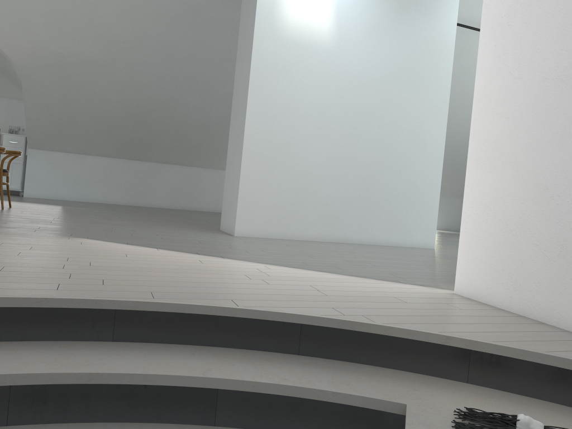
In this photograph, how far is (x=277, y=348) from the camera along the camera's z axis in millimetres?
2109

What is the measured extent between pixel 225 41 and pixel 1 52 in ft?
11.3

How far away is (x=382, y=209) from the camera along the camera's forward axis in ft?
19.9

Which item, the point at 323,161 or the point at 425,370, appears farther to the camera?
the point at 323,161

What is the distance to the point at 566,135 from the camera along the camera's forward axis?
7.85 ft

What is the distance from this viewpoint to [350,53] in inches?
230

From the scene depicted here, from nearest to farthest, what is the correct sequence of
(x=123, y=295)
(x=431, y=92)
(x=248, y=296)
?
(x=123, y=295)
(x=248, y=296)
(x=431, y=92)

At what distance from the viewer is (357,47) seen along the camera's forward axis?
5866mm

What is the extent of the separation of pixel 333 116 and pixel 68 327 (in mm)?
4323

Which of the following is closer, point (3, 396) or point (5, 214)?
point (3, 396)

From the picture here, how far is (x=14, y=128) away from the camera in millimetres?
42663

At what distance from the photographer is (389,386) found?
1.84 metres

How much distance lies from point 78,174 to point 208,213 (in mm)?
2587

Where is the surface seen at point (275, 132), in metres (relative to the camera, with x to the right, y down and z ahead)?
(-0.12, -0.76, 5.55)

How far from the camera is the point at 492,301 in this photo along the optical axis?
2739 mm

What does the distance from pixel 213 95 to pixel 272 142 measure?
11.8 feet

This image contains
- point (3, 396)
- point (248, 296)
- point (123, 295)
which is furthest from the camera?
point (248, 296)

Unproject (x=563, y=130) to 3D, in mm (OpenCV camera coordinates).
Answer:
(1352, -334, 2409)

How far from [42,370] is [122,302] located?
1.40 ft

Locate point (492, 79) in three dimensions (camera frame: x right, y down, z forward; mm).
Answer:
(1207, -700, 2888)

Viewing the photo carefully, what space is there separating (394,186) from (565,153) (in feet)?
12.3

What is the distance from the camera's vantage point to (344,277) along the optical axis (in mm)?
3250
